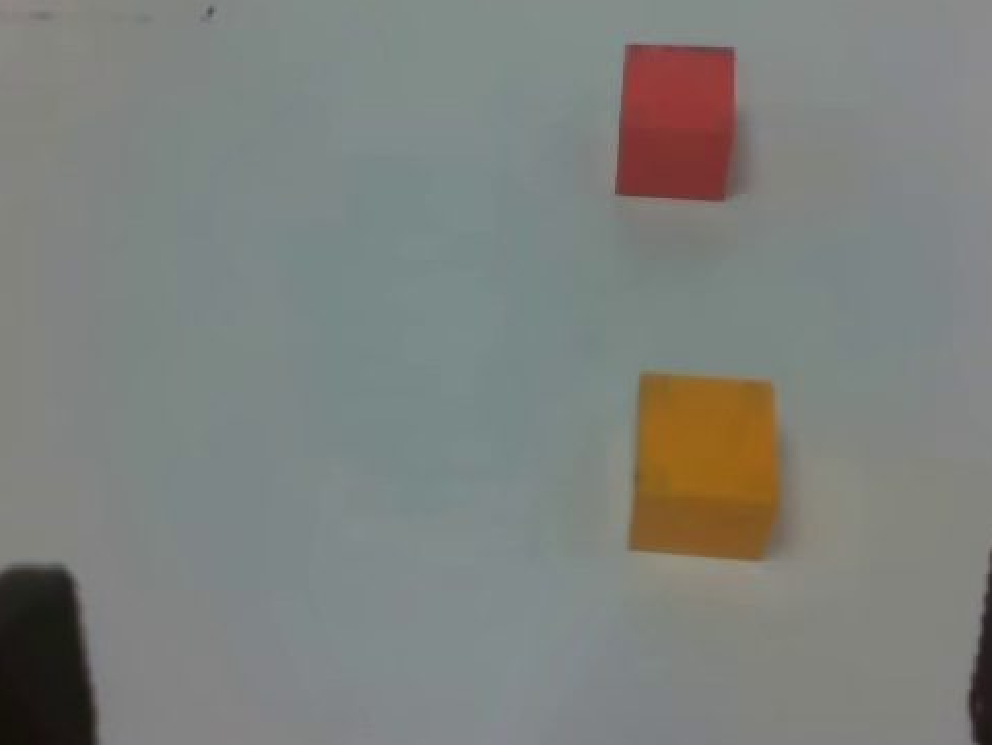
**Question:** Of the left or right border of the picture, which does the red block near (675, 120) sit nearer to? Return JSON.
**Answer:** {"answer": "right"}

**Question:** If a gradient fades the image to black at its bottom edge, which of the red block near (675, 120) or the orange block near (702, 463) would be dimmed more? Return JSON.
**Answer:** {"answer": "the orange block"}

